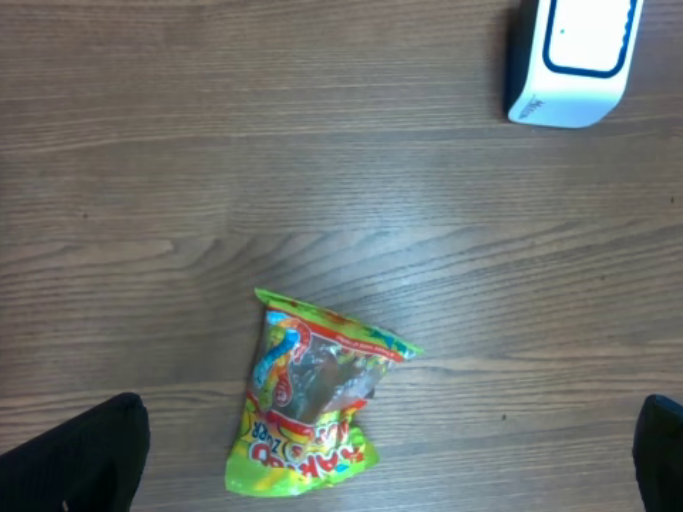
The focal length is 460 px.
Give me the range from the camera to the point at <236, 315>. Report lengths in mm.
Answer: Approximately 411mm.
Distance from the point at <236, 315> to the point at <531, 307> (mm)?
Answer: Roughly 268mm in a straight line.
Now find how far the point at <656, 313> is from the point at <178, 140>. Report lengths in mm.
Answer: I get 476mm.
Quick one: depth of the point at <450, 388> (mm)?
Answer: Somewhere near 412mm.
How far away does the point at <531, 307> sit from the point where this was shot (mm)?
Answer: It's about 418mm away.
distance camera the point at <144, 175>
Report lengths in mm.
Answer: Depth: 417mm.
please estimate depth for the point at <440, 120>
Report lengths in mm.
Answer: The point at <440, 120> sits about 427mm away.
